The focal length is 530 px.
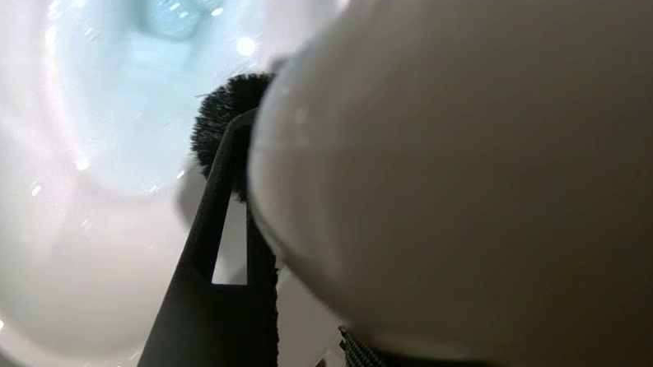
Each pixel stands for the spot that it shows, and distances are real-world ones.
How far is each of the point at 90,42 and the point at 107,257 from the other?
170mm

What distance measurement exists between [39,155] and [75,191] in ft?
0.125

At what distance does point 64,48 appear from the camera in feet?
1.252

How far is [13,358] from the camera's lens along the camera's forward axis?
1.117 ft

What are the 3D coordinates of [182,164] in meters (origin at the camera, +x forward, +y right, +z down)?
(0.411, -0.114, -0.014)

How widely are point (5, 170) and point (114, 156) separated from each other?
0.081m

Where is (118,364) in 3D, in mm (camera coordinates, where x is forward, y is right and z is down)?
(363, -146, 127)

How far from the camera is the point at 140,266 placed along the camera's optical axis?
39.4 cm

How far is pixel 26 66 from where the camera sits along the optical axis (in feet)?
1.196

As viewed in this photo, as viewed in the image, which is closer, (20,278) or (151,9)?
(20,278)

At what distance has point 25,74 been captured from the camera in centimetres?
36.6

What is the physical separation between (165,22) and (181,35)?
19mm

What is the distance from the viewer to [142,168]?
409 millimetres

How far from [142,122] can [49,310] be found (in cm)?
15.9

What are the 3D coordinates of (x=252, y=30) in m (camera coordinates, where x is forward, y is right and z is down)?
(0.390, -0.056, -0.114)

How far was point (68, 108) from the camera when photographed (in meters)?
0.392

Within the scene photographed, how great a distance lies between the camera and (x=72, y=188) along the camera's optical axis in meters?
0.390

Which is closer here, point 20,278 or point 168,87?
point 20,278

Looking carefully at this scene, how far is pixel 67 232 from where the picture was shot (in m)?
0.382

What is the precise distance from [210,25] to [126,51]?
7.2cm

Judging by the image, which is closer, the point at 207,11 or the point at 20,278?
the point at 20,278
